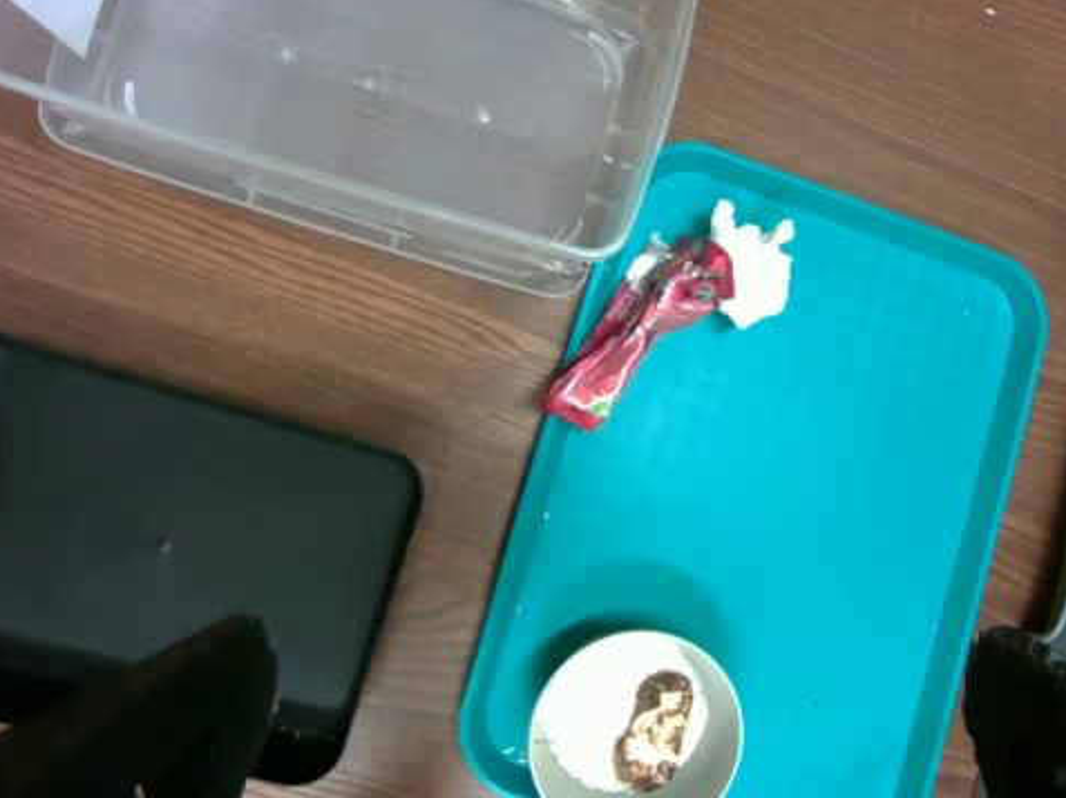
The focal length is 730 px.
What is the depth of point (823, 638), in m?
0.469
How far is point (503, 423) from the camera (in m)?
0.445
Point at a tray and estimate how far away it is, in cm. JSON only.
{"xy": [767, 517], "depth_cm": 46.6}
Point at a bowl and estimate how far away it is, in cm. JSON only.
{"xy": [584, 709], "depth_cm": 42.7}
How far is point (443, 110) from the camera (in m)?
0.445
